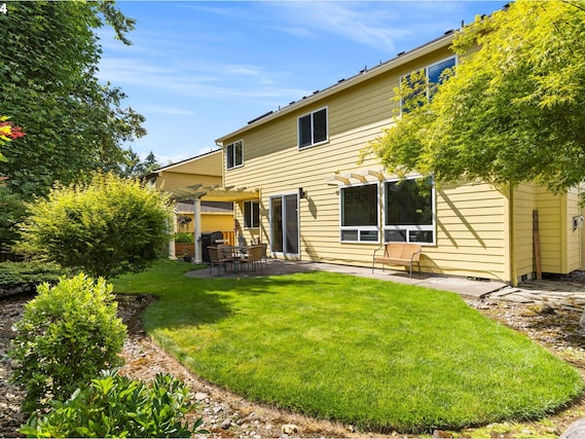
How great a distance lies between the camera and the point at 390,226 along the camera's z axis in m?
9.65

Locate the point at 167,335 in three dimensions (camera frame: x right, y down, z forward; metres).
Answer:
(-1.76, 1.63, 4.67)

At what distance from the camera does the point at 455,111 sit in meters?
4.64

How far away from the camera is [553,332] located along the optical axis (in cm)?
473

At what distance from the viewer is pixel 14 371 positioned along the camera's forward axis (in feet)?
8.58

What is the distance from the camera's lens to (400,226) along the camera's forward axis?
30.9 feet

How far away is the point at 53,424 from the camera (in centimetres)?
151

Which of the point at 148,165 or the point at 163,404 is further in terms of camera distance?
the point at 148,165

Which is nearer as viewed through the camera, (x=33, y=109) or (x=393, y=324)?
(x=393, y=324)

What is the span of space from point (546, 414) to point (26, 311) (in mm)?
4411

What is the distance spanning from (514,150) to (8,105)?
10.9 meters

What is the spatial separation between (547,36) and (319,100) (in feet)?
28.0

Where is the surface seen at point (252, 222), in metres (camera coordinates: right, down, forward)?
(-1.83, 0.14, 15.18)

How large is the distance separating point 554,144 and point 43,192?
36.5 feet

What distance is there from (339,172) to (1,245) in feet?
32.2

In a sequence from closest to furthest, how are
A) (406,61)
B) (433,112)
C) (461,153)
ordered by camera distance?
(461,153) < (433,112) < (406,61)

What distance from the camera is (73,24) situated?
10.2 meters

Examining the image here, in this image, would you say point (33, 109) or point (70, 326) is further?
point (33, 109)

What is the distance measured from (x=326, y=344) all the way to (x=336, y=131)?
8456 mm

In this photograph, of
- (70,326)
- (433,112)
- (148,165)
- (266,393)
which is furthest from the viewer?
(148,165)

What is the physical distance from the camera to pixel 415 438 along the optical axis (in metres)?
2.53

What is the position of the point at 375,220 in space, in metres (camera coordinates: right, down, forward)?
(2.51, 0.03, 10.08)

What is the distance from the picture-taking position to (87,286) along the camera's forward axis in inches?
120
